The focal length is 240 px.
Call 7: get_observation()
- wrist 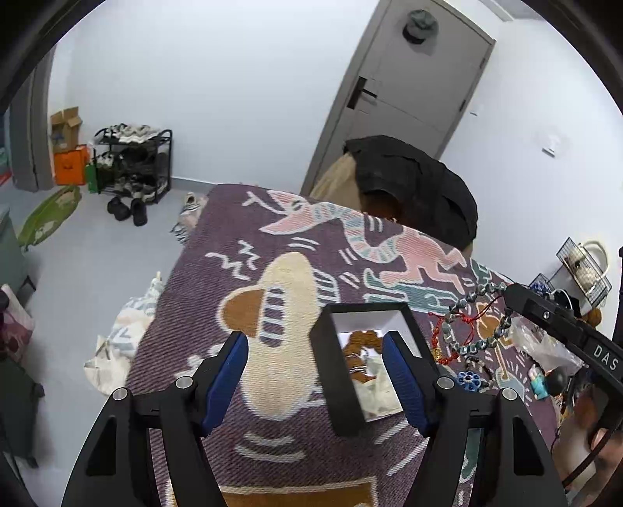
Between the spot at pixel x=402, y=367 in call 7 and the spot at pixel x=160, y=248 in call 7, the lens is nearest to the spot at pixel x=402, y=367 in call 7.
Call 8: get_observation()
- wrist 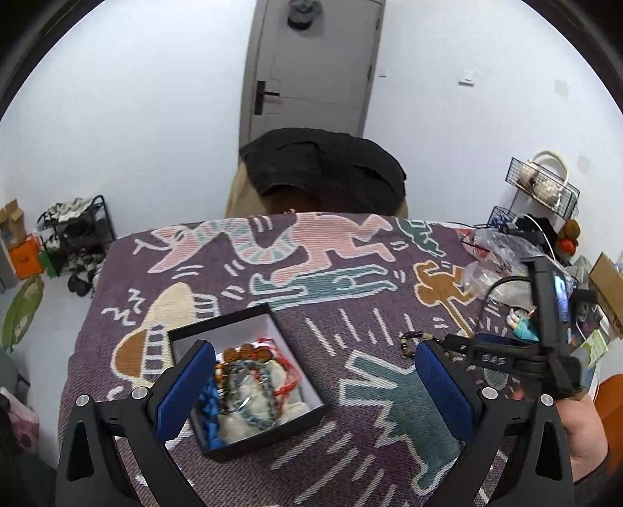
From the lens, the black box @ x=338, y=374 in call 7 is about 190 mm away.
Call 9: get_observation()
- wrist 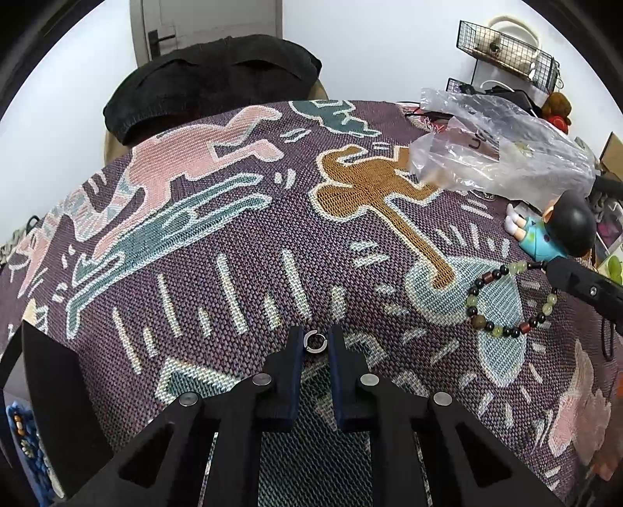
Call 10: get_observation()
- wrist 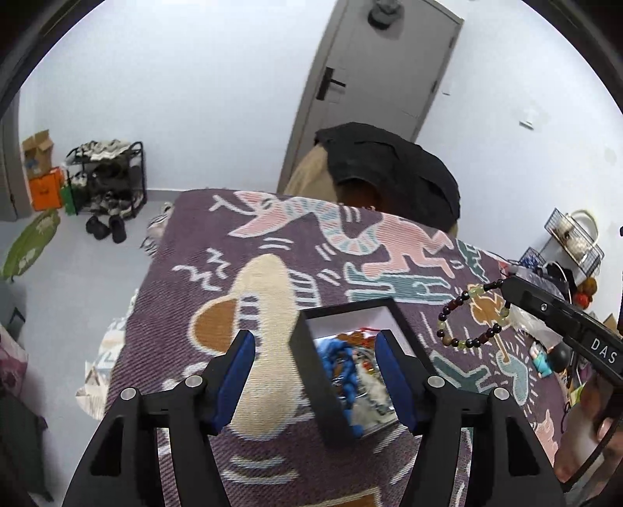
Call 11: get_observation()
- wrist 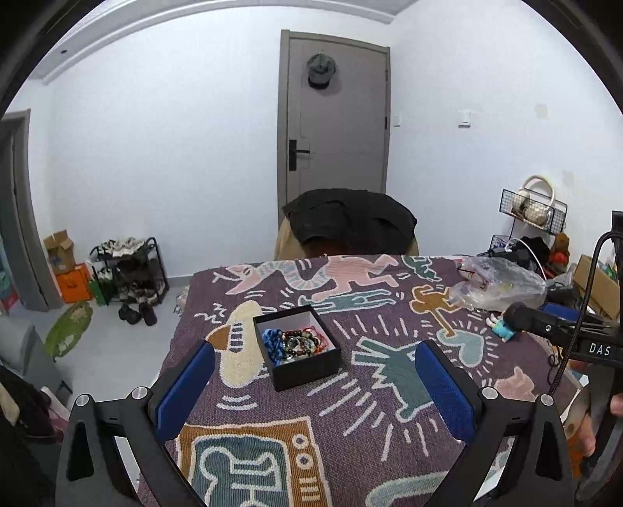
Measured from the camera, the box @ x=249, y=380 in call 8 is 201 mm away.
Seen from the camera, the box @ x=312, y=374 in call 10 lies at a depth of 184 mm.
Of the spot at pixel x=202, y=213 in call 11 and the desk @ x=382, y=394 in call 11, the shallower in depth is the desk @ x=382, y=394 in call 11.
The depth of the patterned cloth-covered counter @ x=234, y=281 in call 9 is 150 mm.
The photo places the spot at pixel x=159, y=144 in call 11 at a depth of 1312 mm.
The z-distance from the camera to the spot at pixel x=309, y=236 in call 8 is 427 mm.
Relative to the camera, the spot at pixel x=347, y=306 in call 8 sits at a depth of 321 mm.
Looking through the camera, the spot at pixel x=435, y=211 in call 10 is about 608 mm away.
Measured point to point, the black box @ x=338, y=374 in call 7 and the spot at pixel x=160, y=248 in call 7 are 1350 mm apart.
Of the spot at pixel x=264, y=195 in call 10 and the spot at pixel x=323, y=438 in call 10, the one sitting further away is the spot at pixel x=264, y=195 in call 10.
